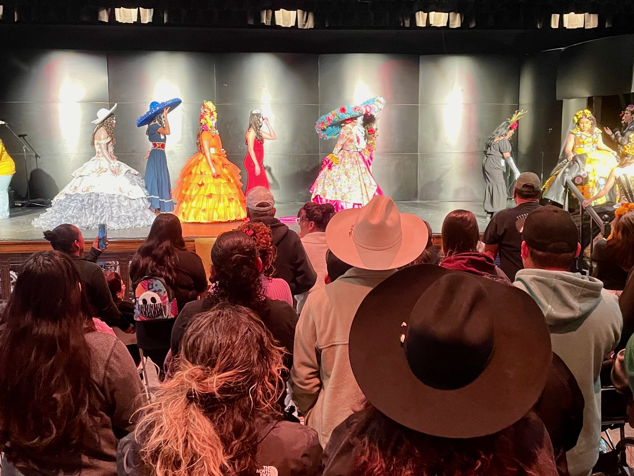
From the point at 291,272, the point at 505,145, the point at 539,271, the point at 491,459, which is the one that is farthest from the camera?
the point at 505,145

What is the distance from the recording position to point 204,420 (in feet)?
4.59

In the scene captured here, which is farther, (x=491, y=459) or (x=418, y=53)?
(x=418, y=53)

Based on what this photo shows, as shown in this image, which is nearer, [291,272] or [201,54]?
[291,272]

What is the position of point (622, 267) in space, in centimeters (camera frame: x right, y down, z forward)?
(162, 16, 350)

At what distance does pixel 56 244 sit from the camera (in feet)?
10.9

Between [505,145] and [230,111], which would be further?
[230,111]

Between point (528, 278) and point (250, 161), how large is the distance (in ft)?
24.1

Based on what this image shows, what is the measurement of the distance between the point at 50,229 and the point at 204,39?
514 centimetres

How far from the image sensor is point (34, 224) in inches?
329

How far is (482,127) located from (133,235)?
7.15m

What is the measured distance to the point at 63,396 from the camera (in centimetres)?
170

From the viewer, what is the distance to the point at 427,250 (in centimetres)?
324

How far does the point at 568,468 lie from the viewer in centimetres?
197

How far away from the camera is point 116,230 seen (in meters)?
8.08

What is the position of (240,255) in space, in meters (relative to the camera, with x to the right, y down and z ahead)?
(-0.26, 0.06, 2.29)

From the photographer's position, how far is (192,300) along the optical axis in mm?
3359

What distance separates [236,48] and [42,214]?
181 inches

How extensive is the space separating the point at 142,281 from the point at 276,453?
6.40 feet

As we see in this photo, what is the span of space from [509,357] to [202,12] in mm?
9887

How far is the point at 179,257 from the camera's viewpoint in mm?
3402

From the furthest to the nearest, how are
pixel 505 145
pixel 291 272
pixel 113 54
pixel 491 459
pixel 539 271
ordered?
pixel 113 54, pixel 505 145, pixel 291 272, pixel 539 271, pixel 491 459

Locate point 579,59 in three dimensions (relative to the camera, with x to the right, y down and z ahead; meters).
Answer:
(4.16, -2.83, 10.47)
